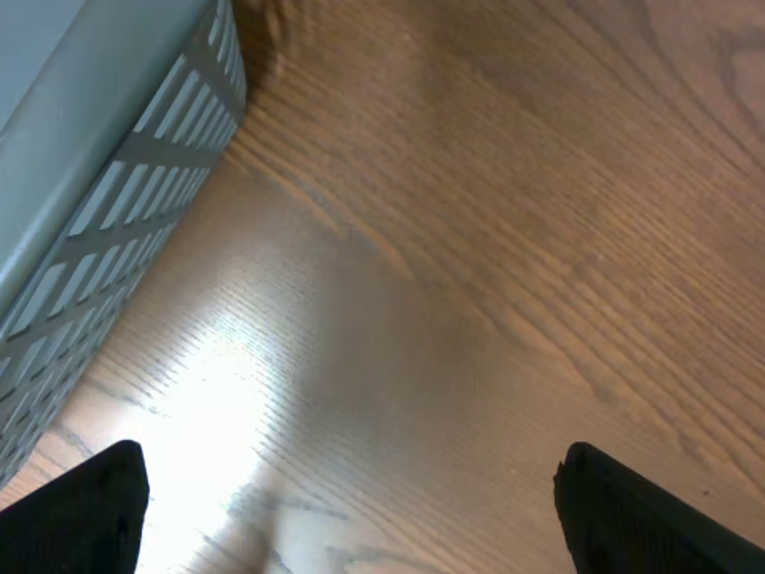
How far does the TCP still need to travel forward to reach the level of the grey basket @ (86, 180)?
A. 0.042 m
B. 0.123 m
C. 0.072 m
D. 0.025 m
A
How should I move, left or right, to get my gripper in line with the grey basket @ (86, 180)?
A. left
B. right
A
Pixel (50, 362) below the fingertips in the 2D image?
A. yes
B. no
B
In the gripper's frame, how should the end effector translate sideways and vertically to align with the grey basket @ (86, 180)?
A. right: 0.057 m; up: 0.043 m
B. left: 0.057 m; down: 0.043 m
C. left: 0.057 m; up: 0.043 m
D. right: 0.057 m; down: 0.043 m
C
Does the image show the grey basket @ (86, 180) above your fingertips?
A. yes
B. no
A
